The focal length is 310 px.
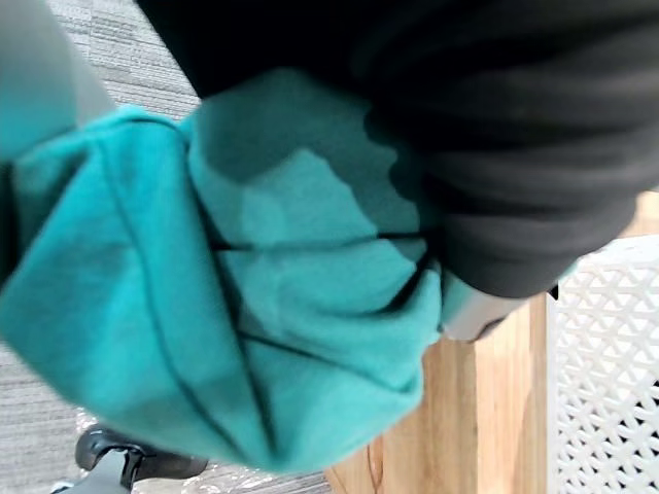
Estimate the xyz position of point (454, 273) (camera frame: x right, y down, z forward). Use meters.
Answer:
(0.027, 0.004, 0.071)

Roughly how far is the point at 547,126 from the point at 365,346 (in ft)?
0.17

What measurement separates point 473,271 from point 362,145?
0.04 m

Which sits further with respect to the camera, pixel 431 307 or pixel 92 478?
pixel 92 478

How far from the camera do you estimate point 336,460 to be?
0.240 ft

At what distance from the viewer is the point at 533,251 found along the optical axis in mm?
62

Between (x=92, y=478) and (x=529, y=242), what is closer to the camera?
(x=529, y=242)

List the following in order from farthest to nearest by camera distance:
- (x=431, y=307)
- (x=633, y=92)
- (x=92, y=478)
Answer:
(x=92, y=478) → (x=431, y=307) → (x=633, y=92)

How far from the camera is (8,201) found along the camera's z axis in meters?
0.06

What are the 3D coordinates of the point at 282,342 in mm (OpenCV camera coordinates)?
(-12, 18, 67)

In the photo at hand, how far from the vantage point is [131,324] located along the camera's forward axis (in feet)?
0.21

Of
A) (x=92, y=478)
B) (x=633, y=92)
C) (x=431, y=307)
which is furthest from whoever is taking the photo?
(x=92, y=478)

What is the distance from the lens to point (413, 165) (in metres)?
0.07

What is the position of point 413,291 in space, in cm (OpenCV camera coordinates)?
(1.7, 0.8, 6.9)

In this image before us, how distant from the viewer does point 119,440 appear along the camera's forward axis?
0.44 m

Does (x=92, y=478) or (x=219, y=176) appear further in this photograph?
(x=92, y=478)

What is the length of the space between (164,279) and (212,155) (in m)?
0.03

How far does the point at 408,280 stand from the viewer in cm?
6.8

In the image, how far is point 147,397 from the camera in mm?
65

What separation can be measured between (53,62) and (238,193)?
0.05 m

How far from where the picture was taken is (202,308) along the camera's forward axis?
0.07 meters

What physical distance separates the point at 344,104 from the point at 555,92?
1.43 inches

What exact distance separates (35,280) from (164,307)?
2.4cm
